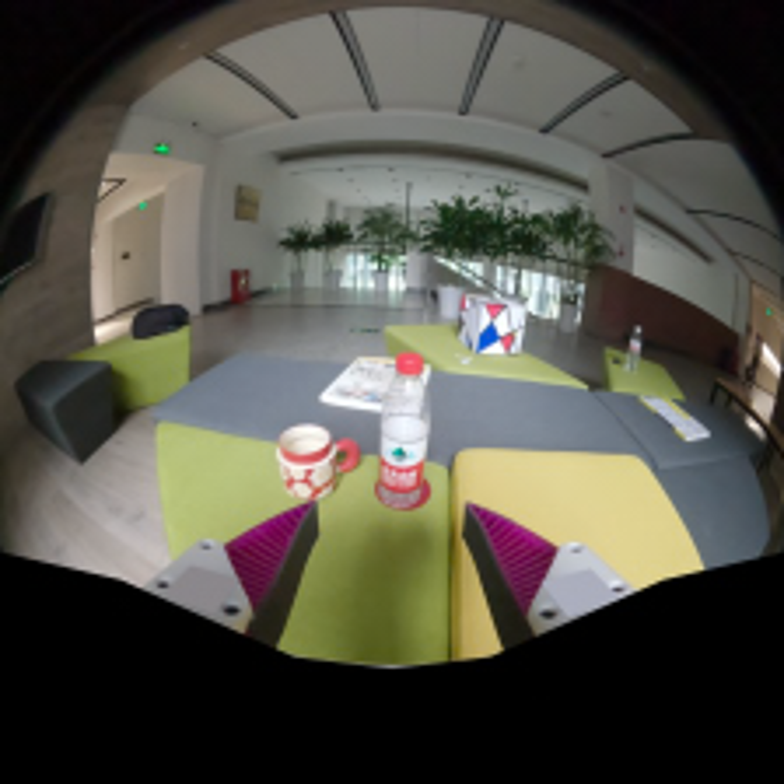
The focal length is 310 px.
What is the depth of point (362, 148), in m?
4.509
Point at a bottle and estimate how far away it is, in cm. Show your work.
Pixel: (400, 484)
Edge pixels: (383, 432), (428, 432)
Size in the image = 428 − 383 = 45 px
Physical size ≈ 5.7 cm
Distance from the camera = focal length × physical size / size in the image = 310 × 5.7 / 45 = 39.3 cm
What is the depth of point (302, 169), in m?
5.237
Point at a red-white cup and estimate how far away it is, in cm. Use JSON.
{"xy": [309, 463], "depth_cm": 41.1}
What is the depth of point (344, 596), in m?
0.294
